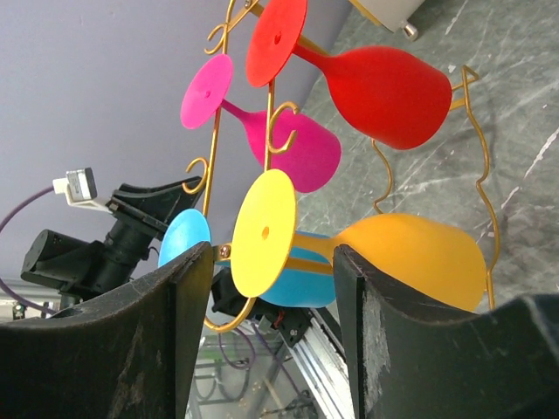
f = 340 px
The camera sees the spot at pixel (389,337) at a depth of 0.069 metres.
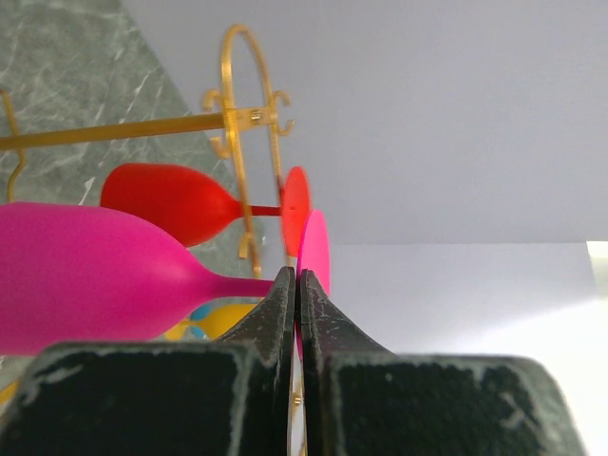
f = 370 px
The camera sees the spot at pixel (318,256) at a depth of 0.186 metres.
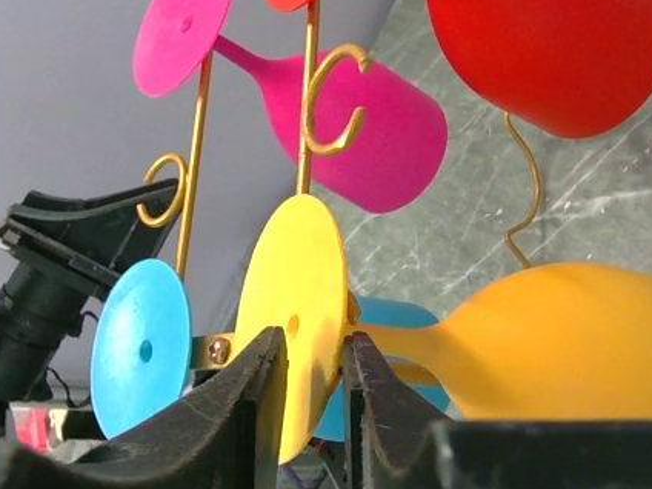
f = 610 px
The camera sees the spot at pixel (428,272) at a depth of 0.596 metres.
